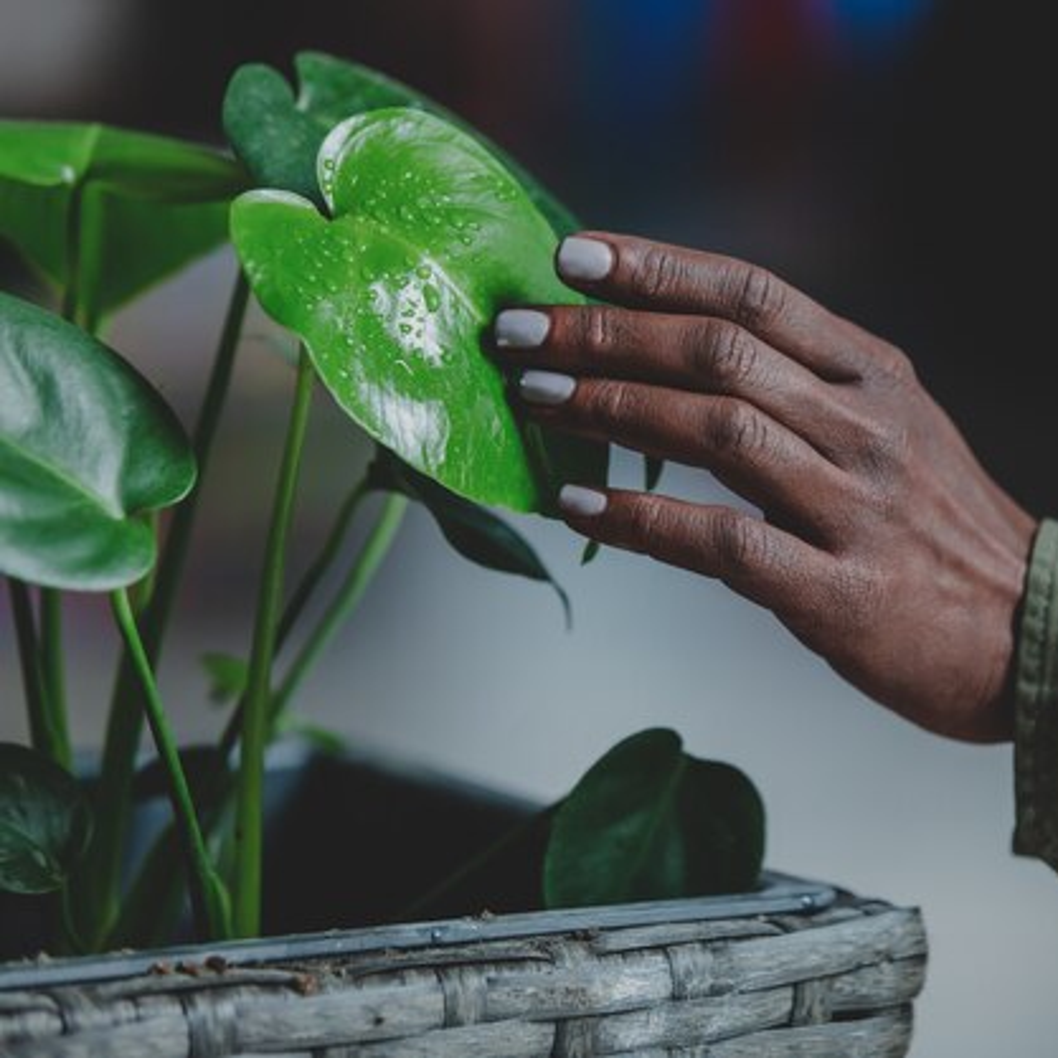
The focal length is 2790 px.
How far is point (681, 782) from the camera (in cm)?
79.7
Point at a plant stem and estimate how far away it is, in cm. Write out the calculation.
Location: (150, 627)
Edge pixels: (84, 937), (242, 277)
Size in pixels = √((242 − 84)² + (937 − 277)²) = 679 px
Real size ≈ 19.8 cm
Depth = focal length × real size / size in pixels = 2790 × 19.8 / 679 = 81.4 cm
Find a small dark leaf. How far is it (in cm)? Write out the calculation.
Location: (653, 828)
Edge pixels: (546, 851), (762, 808)
Size in pixels = √((762 − 546)² + (851 − 808)²) = 220 px
Real size ≈ 6.2 cm
Depth = focal length × real size / size in pixels = 2790 × 6.2 / 220 = 78.6 cm
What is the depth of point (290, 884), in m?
0.909
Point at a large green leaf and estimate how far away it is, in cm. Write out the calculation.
Location: (414, 298)
Edge pixels: (333, 130), (521, 506)
Size in pixels = √((521 − 333)² + (506 − 130)²) = 420 px
Real size ≈ 11.1 cm
Depth = focal length × real size / size in pixels = 2790 × 11.1 / 420 = 73.7 cm
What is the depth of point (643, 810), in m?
0.791
